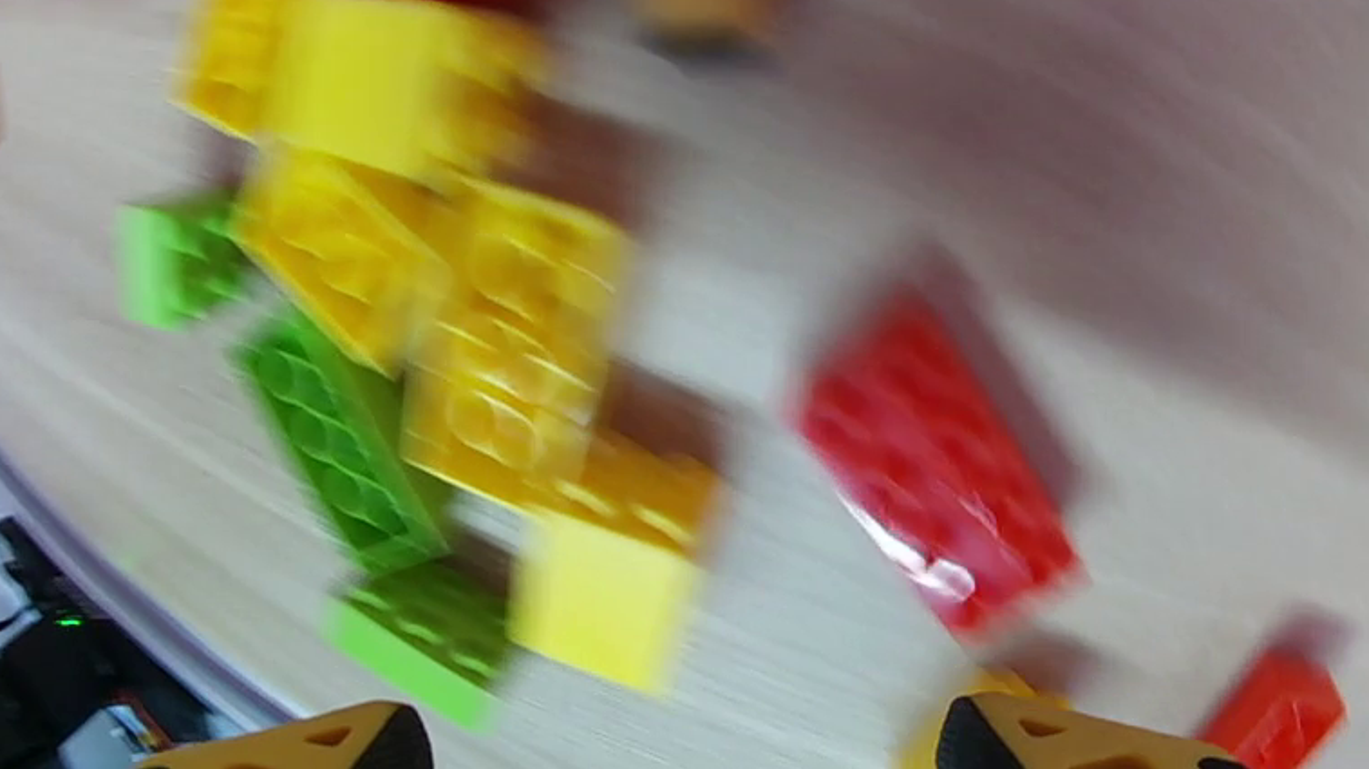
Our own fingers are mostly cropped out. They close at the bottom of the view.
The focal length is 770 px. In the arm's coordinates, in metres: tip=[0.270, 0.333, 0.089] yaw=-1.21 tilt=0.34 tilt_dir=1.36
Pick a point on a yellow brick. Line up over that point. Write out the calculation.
Yellow brick: pixel (411, 87)
Spot straight below the gripper: (787, 493)
Error right in the picture ≈ -0.062 m
Error up in the picture ≈ 0.085 m
Picture right, in the arm's axes = (cos(yaw), sin(yaw)) = (cos(-1.21), sin(-1.21)) = (0.353, -0.936)
Picture up, in the arm's axes = (-sin(yaw), cos(yaw)) = (0.936, 0.353)
Move = error right * picture right + error up * picture up = -0.062 * (0.353, -0.936) + 0.085 * (0.936, 0.353) = (0.058, 0.088) m
Target = tip + move = (0.270, 0.333) + (0.058, 0.088) = (0.328, 0.421) m
Distance to move = sqrt(0.058^2 + 0.088^2) = 0.105 m
Already lined up (within 0.02 m)? 0.105 >= 0.02, so no
